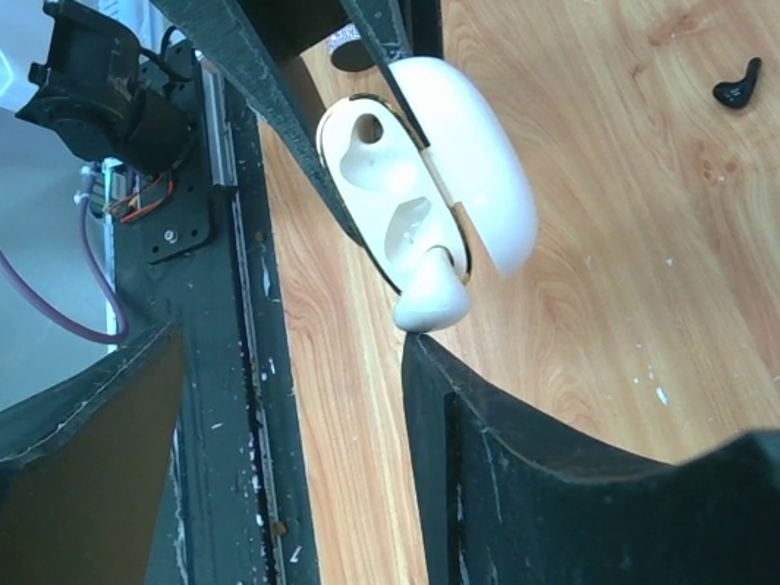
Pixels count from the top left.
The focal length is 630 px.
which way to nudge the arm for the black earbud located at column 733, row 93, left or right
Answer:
Right, that's it.
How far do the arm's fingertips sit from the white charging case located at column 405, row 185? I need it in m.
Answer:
Approximately 0.046 m.
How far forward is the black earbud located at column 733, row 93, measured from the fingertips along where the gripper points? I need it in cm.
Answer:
19.9 cm.
